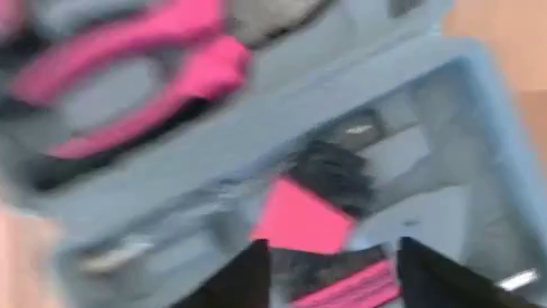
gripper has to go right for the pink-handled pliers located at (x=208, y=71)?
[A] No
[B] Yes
[A]
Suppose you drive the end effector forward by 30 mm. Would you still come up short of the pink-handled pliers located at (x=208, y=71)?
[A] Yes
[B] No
[A]
